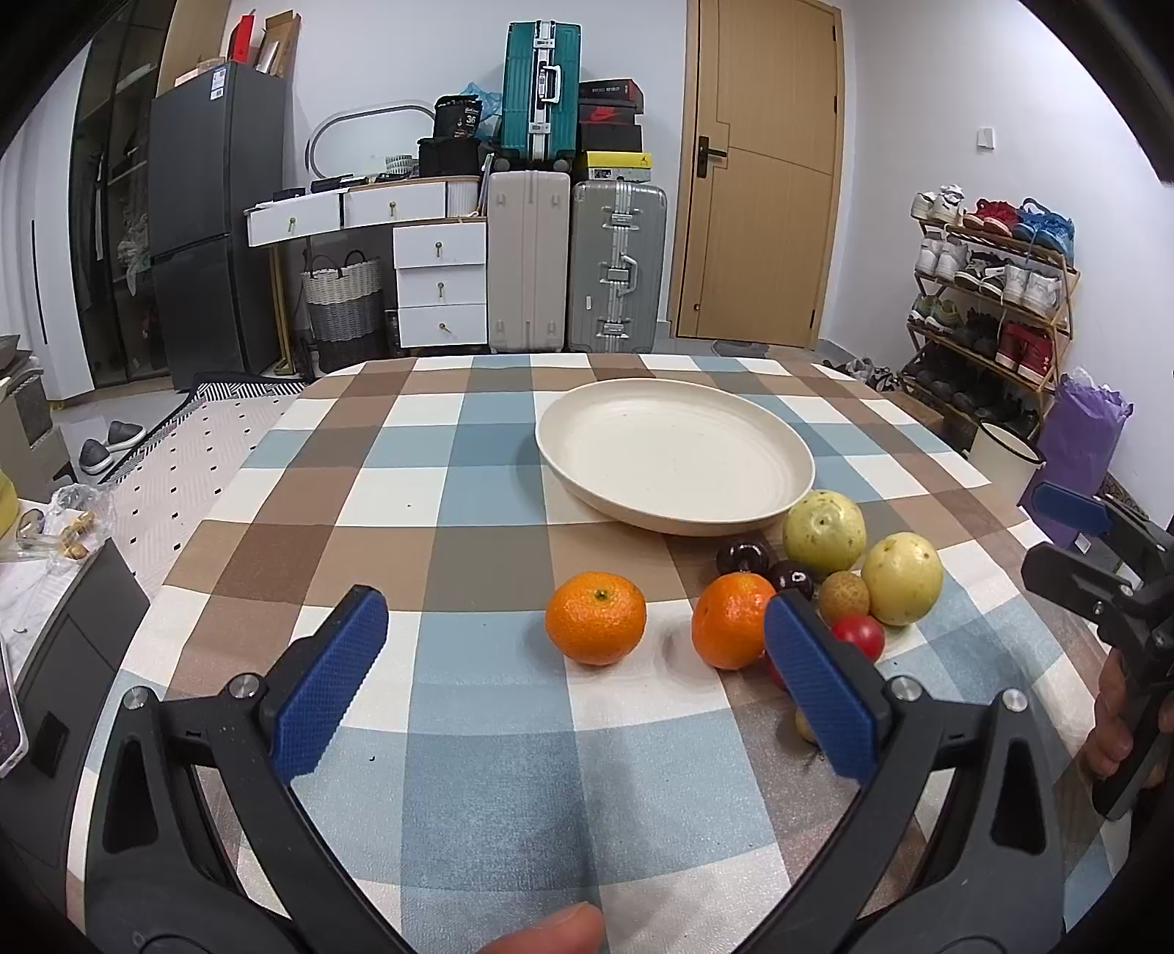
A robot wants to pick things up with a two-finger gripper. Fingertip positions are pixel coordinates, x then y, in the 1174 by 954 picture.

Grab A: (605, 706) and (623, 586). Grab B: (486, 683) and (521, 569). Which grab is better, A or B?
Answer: A

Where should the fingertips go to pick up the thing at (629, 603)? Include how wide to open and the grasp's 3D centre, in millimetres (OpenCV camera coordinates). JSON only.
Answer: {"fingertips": [[522, 627], [664, 644]], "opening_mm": 62, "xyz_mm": [8, 76, 184]}

